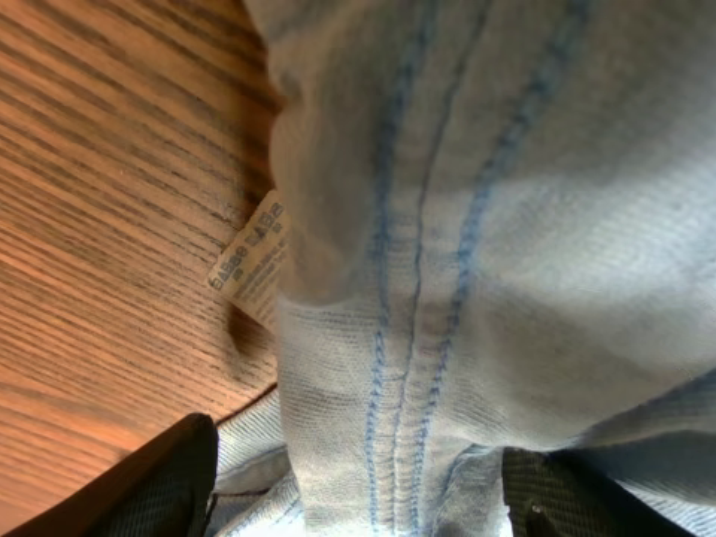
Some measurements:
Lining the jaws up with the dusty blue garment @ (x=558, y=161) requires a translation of 2.0 centimeters to the right and 6.1 centimeters up.
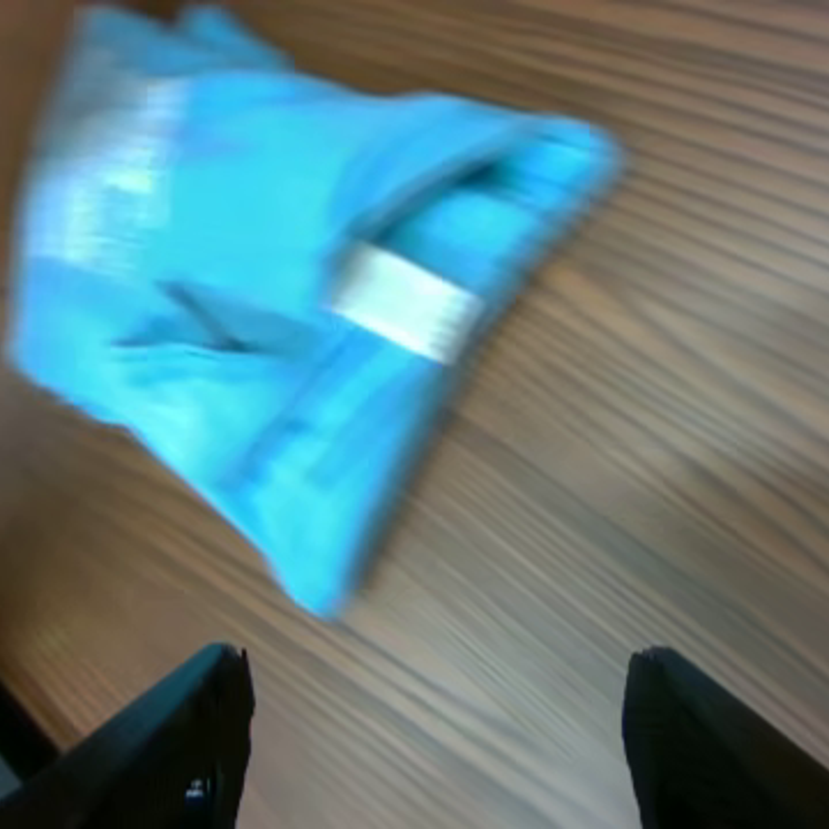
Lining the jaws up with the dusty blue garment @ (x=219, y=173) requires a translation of 8.4 centimeters to the left and 3.6 centimeters up.
